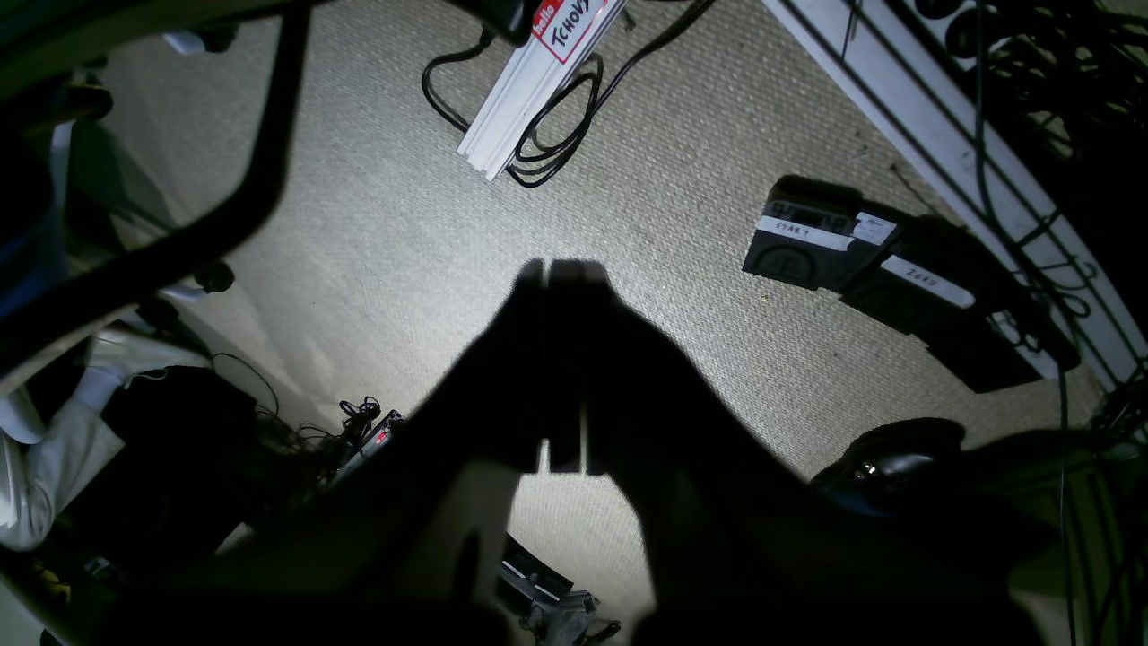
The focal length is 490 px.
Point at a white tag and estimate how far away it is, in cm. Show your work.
Location: (915, 274)
Endpoints: (886, 259), (972, 303)
Size in pixels = √((972 − 886)² + (303 − 259)²) = 97 px
Real size ≈ 10.9 cm
Depth = focal length × real size ÷ size in pixels = 490 × 10.9 ÷ 97 = 55.1 cm
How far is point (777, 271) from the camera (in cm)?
63.3
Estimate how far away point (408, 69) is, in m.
0.672
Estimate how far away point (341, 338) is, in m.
1.133
